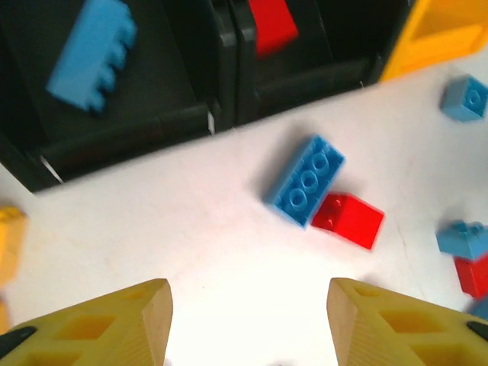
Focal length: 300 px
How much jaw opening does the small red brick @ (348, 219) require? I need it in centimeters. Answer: 3.2
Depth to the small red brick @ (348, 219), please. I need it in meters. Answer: 0.219
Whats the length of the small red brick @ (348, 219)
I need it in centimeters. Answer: 4.6
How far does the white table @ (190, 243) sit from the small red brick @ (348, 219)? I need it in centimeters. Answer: 11.6
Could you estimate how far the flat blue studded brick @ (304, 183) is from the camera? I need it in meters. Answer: 0.224
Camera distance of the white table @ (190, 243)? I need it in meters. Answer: 0.215
